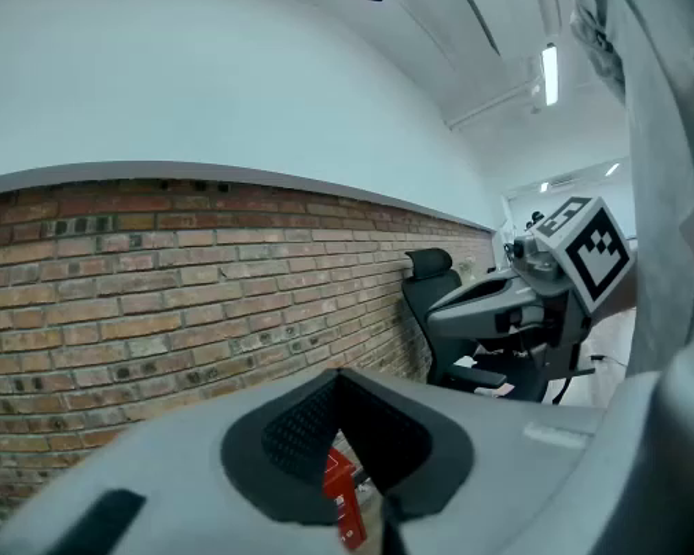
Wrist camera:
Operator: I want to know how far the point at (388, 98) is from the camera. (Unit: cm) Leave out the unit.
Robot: 120
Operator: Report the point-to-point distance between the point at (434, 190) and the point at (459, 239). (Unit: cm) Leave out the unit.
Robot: 87
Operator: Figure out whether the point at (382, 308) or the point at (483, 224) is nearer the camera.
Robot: point at (382, 308)
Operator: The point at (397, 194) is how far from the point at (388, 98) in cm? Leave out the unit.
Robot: 87
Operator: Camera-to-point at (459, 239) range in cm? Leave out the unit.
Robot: 205
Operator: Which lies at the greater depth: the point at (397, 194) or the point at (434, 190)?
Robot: point at (434, 190)
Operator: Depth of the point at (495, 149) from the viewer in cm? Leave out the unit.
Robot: 277
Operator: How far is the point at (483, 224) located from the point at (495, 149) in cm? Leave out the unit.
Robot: 168
